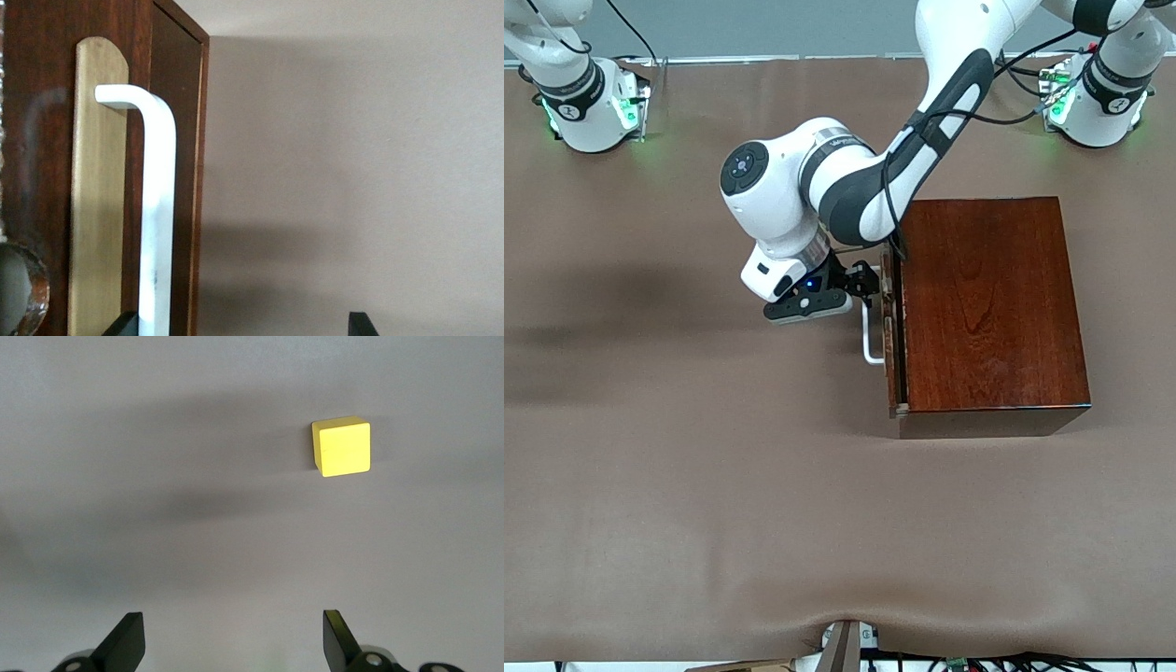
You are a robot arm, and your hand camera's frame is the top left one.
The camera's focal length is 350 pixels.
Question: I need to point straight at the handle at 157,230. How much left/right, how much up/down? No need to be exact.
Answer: Left by 31 mm / up by 53 mm

